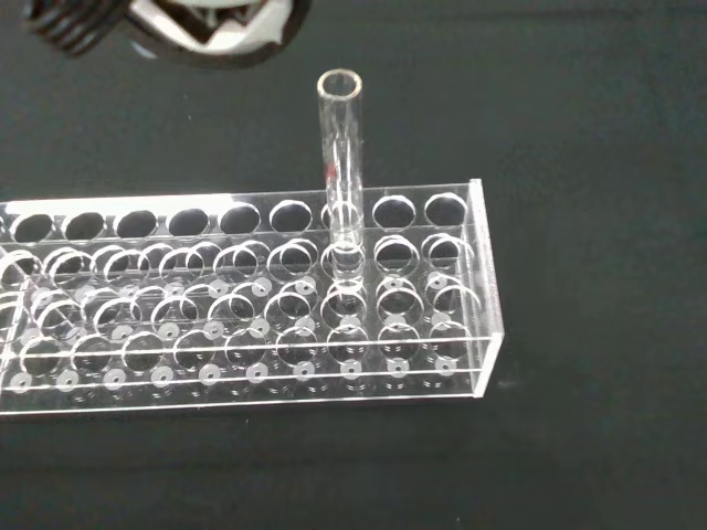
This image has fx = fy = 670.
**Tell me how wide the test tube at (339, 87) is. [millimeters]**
15

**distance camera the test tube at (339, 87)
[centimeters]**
25.5

